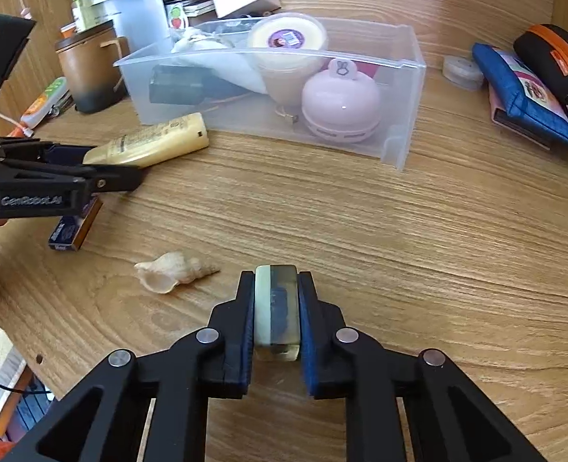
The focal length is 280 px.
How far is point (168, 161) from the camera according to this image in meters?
0.207

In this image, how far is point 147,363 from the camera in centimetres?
7.1

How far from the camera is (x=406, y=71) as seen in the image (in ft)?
0.430

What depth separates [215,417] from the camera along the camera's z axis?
0.095 m

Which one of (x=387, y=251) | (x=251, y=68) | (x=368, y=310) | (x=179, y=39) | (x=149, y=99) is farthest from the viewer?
(x=179, y=39)

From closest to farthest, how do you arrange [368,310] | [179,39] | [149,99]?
[368,310], [149,99], [179,39]

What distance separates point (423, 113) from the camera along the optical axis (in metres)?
0.242

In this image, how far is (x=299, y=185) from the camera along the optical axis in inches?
7.11

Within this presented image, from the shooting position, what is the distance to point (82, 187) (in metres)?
0.127

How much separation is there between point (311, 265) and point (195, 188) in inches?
3.78

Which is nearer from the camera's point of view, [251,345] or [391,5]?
[251,345]

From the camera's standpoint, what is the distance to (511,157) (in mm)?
196

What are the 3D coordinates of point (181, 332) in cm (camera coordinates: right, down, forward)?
(-4.6, 4.7, 12.0)

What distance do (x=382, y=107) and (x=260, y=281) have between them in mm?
127

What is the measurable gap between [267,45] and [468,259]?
0.671 ft

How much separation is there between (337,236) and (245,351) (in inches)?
3.55

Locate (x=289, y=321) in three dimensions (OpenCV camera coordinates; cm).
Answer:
(0.2, 3.3, 10.0)

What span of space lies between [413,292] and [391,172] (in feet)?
0.299

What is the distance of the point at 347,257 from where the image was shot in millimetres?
143

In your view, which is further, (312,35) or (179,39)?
(179,39)

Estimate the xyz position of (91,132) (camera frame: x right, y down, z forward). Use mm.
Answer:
(-223, -111, 261)

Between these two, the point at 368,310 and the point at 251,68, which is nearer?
the point at 368,310
